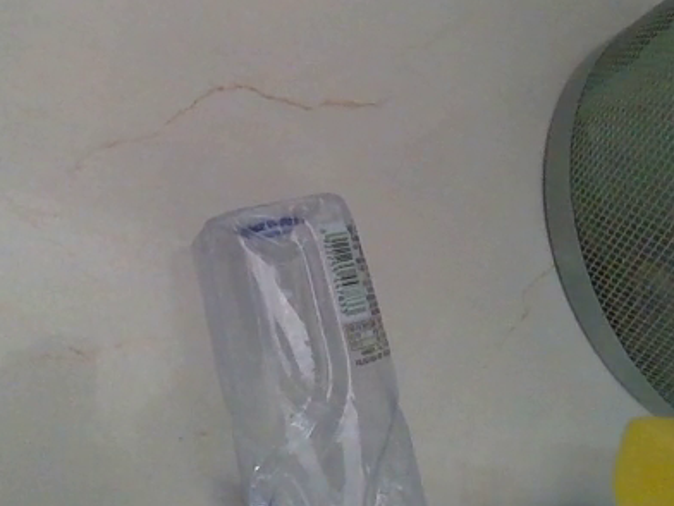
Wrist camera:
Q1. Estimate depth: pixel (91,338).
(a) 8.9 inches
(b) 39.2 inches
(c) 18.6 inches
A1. (a)

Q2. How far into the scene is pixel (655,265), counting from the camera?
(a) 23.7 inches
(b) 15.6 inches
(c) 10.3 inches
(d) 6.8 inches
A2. (c)

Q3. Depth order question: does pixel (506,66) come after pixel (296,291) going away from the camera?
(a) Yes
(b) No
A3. (a)

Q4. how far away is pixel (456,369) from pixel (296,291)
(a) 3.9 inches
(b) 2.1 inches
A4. (a)

